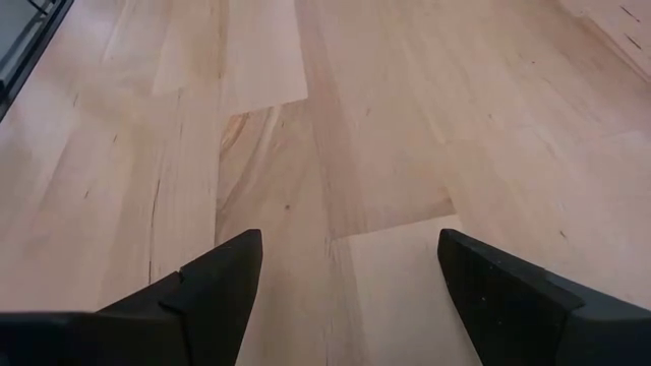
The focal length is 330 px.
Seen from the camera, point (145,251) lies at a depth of 13.3 centimeters.
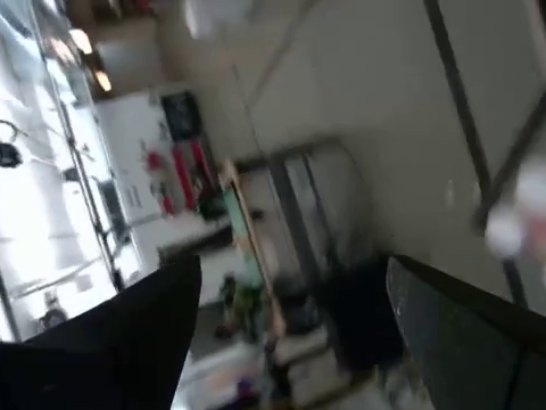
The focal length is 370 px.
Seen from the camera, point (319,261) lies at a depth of 266.8 centimeters.
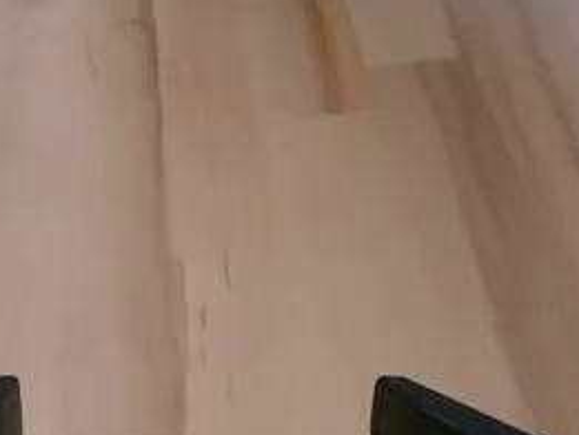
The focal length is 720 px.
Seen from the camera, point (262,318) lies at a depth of 26.7 centimeters.
